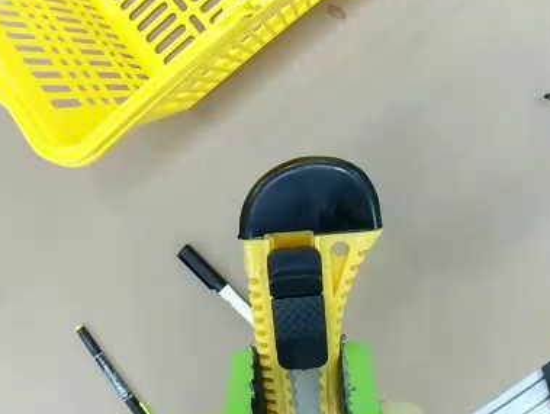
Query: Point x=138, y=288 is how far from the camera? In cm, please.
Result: That's 47.4 centimetres.
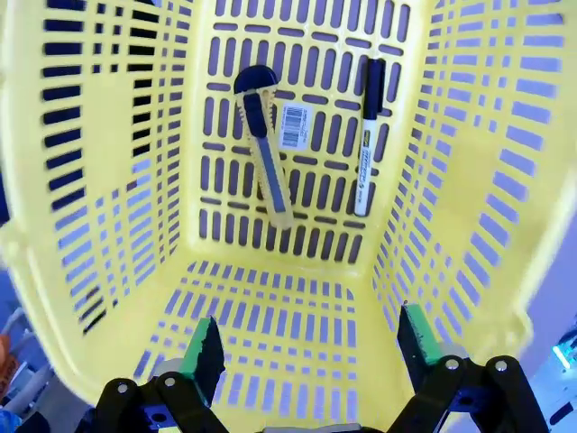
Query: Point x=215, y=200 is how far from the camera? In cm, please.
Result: That's 30.6 centimetres.
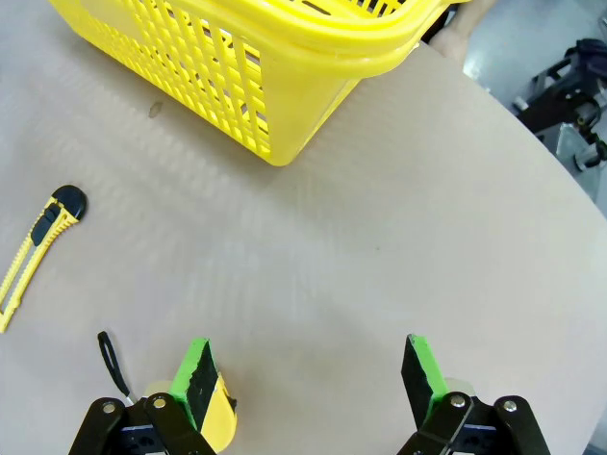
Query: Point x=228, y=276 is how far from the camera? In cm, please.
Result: That's 24.8 centimetres.
